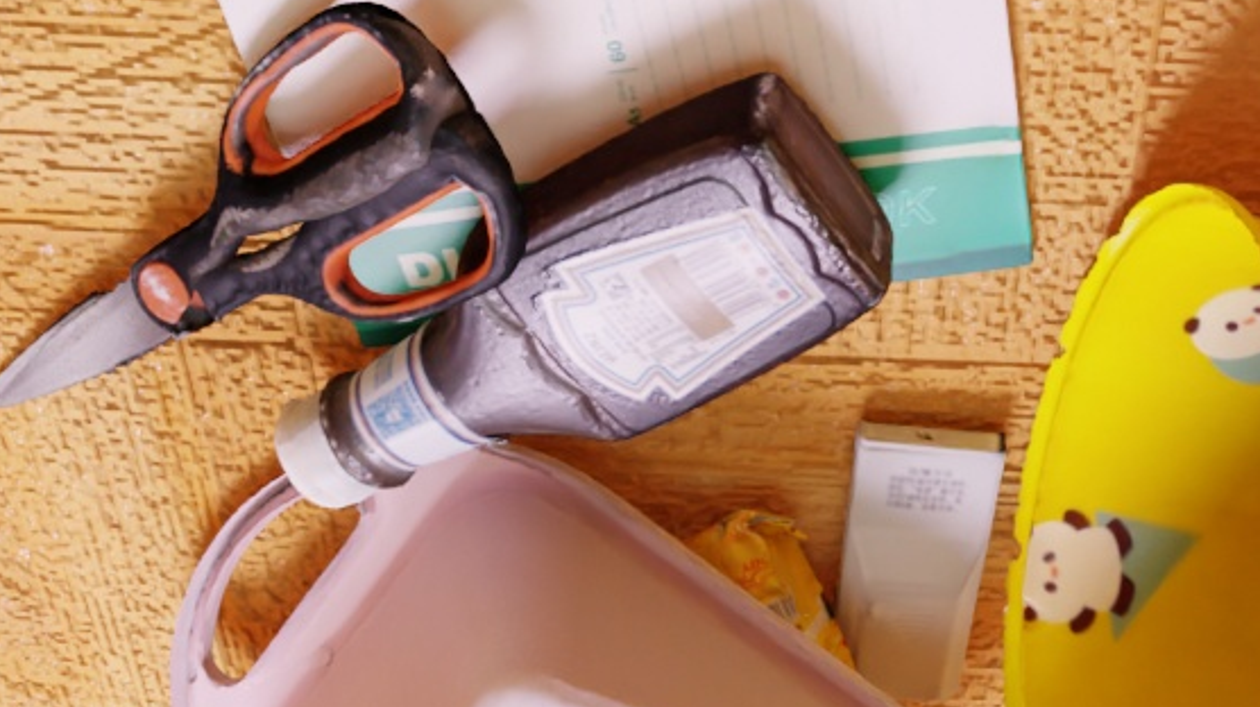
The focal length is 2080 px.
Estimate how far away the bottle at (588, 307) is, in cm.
60.4
